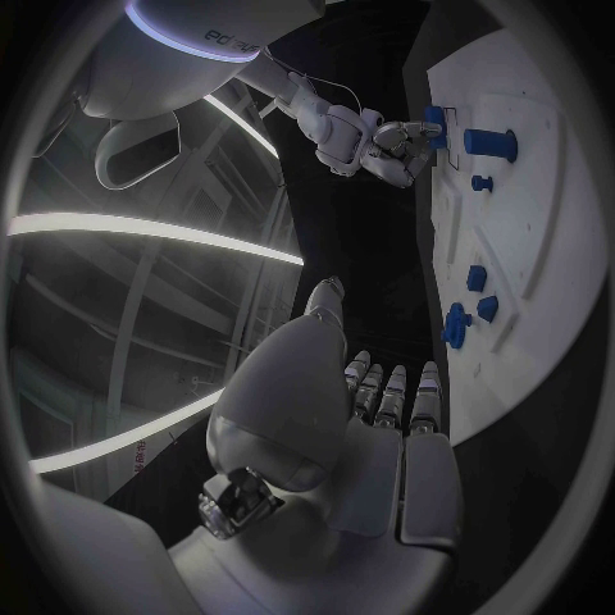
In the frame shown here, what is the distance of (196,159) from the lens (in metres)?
2.01

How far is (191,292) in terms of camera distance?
2152 millimetres

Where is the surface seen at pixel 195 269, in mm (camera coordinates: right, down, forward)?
(-1641, -454, 2182)

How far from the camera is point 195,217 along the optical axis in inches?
86.48

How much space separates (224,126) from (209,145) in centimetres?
48.3

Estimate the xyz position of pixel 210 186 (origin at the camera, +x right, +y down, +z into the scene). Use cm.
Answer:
(-161.8, -161.8, 233.7)

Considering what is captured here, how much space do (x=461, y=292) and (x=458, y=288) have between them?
0.062ft

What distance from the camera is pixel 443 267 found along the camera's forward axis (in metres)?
0.29

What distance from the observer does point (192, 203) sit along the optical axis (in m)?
2.12

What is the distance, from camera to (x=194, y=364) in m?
2.30

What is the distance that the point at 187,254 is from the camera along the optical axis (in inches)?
80.44

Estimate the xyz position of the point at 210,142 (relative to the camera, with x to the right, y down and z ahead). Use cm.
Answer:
(-163.3, -221.5, 212.7)

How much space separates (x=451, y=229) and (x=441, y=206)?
0.210 feet

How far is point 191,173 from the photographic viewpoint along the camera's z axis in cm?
199.3

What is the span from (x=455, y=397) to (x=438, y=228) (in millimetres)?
250

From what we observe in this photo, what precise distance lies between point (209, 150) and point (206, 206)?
0.80 metres

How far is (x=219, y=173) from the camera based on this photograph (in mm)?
2428

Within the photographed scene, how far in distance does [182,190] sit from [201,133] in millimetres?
883
